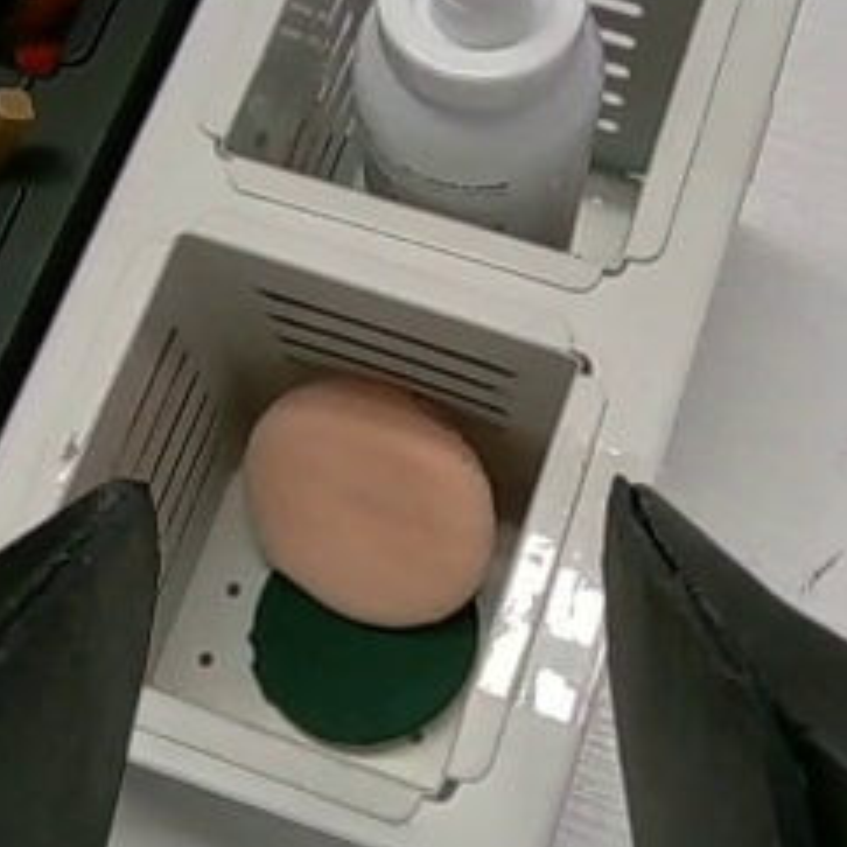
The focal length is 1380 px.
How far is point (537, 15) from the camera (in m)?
0.216
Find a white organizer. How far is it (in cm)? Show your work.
Pixel: (243, 274)
Opposite edges: (98, 231), (673, 408)
Apparent size = √((673 − 98)² + (408 − 231)²) = 602 px
True size ≈ 10.4 cm
Depth = focal length × true size ÷ apparent size = 1380 × 10.4 ÷ 602 = 23.8 cm
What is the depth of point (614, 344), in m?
0.233
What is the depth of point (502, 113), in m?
0.223
